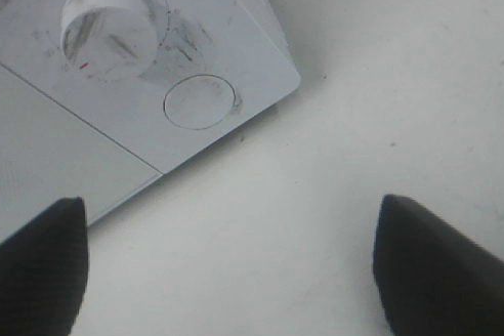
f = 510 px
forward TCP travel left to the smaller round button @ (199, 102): 13.3 cm.
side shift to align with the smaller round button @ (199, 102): 1.2 cm left.
